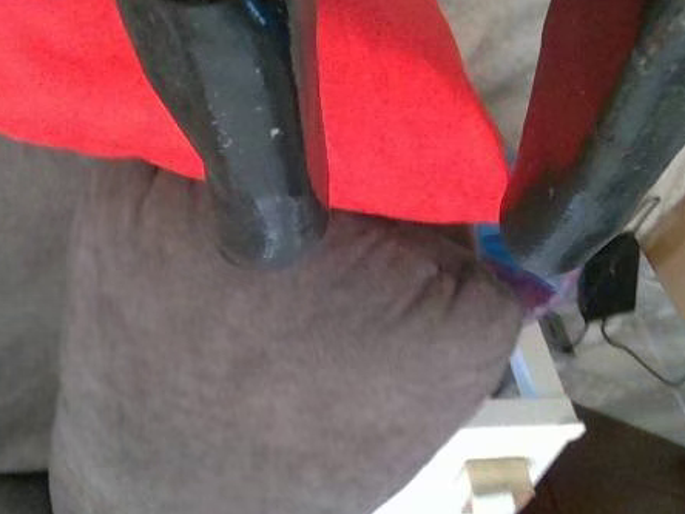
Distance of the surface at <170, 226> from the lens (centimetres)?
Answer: Along the camera's viewing axis, the surface at <170, 226> is 30.7cm out.
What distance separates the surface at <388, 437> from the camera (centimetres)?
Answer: The surface at <388, 437> has a depth from the camera of 35.5cm.
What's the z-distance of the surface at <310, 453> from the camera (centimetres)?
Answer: The surface at <310, 453> is at a depth of 36.0cm.
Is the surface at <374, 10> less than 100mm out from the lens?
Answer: Nope
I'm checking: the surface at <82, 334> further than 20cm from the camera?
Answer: Yep
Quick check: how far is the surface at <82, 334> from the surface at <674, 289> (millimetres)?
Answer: Between the surface at <82, 334> and the surface at <674, 289>, the distance is 952mm.
